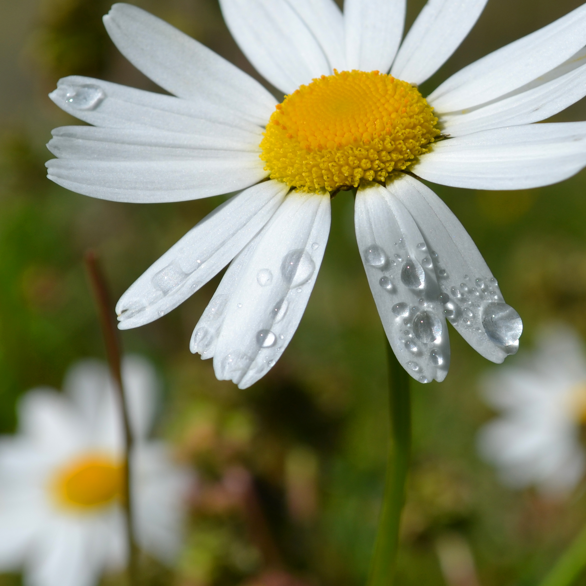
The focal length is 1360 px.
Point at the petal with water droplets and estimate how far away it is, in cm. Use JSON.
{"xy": [260, 300], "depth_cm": 9.9}
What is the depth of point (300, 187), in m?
0.108
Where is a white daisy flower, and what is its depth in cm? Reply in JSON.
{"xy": [573, 404], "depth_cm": 22.1}
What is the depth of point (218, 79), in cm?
11.6
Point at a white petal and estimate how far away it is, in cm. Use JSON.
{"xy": [156, 175], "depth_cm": 10.6}
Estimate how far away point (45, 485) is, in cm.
18.8
